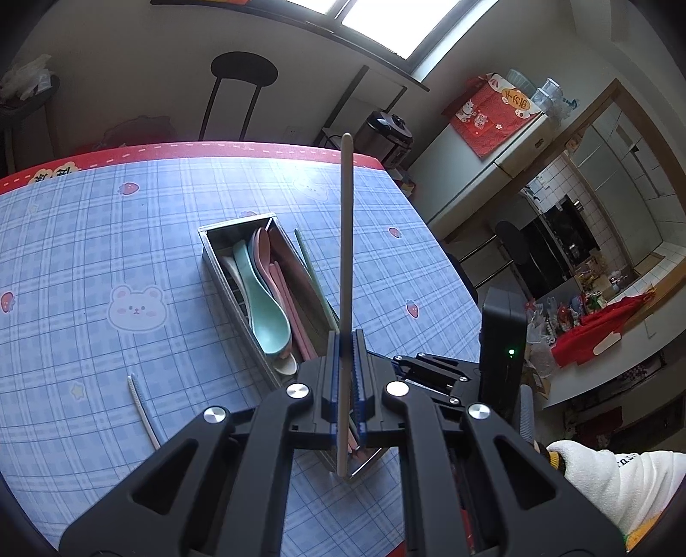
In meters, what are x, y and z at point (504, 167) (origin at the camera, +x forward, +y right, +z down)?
(1.433, 1.090, -0.724)

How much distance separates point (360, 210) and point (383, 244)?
0.079 meters

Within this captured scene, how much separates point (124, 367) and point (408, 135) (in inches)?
54.78

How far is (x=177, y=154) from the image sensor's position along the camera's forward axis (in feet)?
1.047

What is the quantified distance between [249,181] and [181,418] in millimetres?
329

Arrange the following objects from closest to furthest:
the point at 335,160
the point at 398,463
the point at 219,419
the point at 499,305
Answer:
the point at 219,419 → the point at 499,305 → the point at 398,463 → the point at 335,160

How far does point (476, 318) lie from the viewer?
495mm

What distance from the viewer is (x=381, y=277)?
0.407 meters

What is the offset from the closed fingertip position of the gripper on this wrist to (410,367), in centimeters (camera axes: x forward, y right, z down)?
(9.4, 6.2, 4.9)

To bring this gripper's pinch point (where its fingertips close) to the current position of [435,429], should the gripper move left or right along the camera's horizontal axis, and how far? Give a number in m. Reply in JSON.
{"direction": "right", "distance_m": 0.025}

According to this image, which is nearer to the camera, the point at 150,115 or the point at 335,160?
the point at 335,160

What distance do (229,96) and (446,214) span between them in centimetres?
152.4

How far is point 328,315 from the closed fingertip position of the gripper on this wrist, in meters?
0.144

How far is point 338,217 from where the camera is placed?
0.430m

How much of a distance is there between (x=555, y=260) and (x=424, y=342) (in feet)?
11.311

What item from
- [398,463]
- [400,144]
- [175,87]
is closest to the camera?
[398,463]

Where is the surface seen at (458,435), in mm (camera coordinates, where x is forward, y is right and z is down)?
(64, 35, 49)

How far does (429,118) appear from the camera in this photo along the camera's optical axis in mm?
1607

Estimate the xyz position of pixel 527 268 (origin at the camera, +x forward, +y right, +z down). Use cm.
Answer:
(294.2, 248.1, -9.0)

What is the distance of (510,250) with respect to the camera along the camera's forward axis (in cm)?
116.0

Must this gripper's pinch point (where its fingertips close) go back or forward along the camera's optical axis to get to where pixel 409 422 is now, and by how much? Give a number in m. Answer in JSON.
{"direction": "back", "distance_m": 0.067}

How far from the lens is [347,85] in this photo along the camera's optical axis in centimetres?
111.2

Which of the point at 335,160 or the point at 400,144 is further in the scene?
the point at 400,144

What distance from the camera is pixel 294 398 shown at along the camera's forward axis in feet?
0.248

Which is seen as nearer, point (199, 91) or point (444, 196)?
point (199, 91)

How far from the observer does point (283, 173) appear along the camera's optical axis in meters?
0.418

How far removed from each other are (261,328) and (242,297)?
0.188ft
